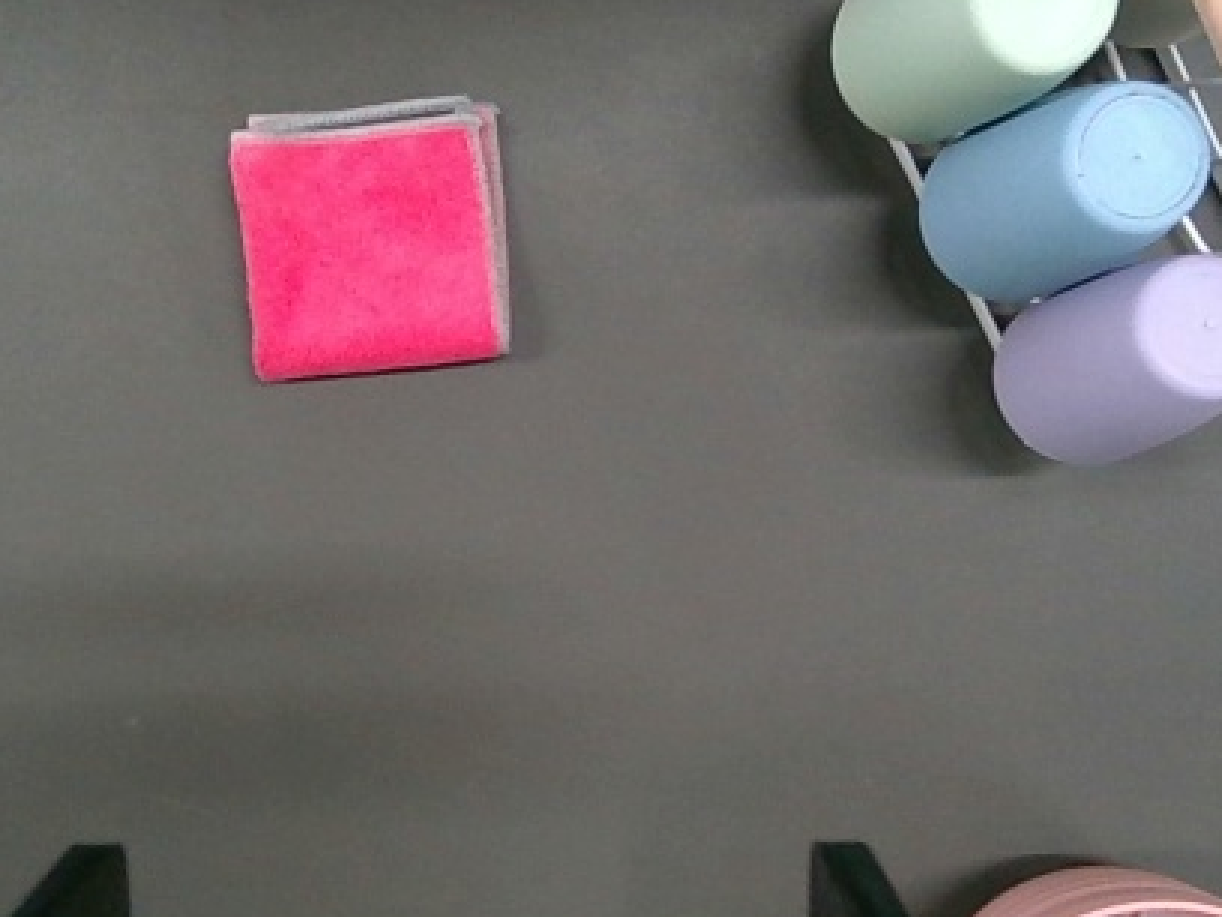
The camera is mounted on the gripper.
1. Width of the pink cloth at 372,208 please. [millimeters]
119mm
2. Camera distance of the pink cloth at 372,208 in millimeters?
533mm
